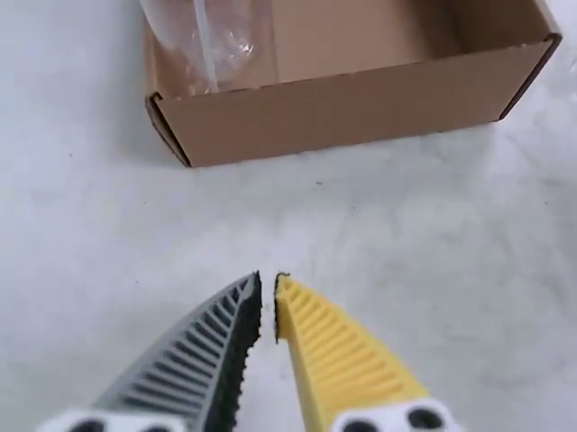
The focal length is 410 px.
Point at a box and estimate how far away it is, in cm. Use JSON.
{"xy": [343, 112], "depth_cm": 16.6}
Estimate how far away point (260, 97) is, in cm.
14.8
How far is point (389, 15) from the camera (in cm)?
22.5
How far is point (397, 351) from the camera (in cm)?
15.7
